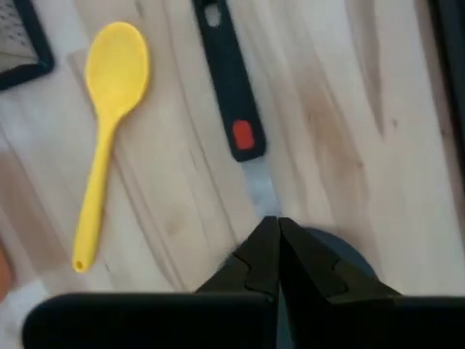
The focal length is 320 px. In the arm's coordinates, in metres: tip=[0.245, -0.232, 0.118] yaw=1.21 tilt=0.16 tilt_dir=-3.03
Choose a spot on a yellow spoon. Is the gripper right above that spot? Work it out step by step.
Yellow spoon: at (109, 124)
Spot straight below the gripper: (275, 163)
Offset right in the picture ~ -0.120 m
Offset up in the picture ~ 0.029 m
Picture right, in the arm's axes = (cos(yaw), sin(yaw)) = (cos(1.21), sin(1.21)) = (0.353, 0.936)
Picture up, in the arm's axes = (-sin(yaw), cos(yaw)) = (-0.936, 0.353)
Move = offset right * picture right + offset up * picture up = -0.120 * (0.353, 0.936) + 0.029 * (-0.936, 0.353) = (-0.070, -0.102) m
New position = tip + move = (0.245, -0.232) + (-0.070, -0.102) = (0.175, -0.334) m
Length of the move = sqrt((-0.070)**2 + (-0.102)**2) = 0.124 m
Lined up (within 0.02 m)? 0.124 >= 0.02, so no
